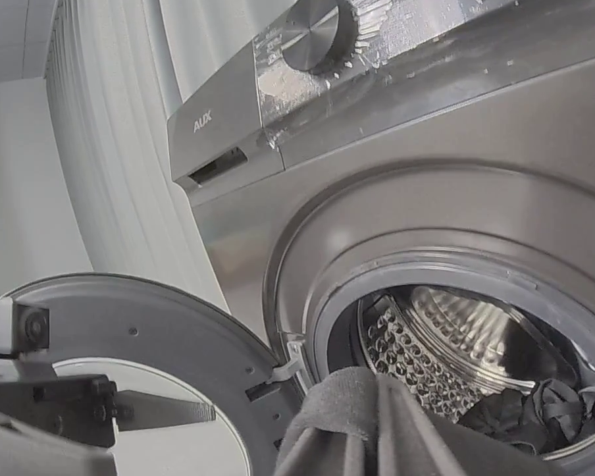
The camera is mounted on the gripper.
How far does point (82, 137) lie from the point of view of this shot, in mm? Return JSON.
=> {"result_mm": 2503}
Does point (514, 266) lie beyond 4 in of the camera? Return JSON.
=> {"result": true}
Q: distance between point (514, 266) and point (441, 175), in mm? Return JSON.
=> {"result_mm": 75}
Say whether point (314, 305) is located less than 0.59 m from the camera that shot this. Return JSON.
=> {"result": true}
